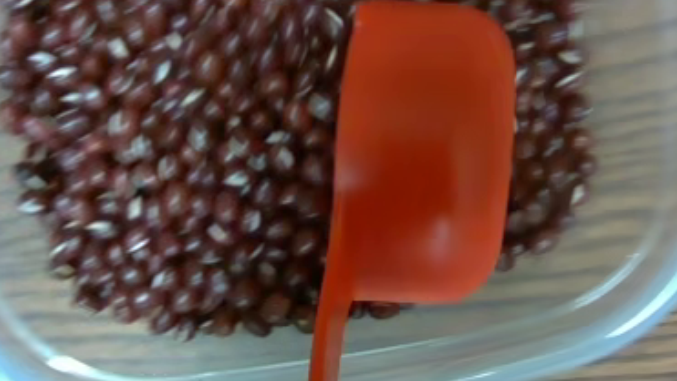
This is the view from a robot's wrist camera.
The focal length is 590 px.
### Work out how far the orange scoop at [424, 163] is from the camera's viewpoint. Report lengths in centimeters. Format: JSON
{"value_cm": 10.7}

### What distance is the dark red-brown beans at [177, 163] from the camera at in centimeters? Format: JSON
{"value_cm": 13.4}

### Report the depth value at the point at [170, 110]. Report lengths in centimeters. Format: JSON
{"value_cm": 13.3}

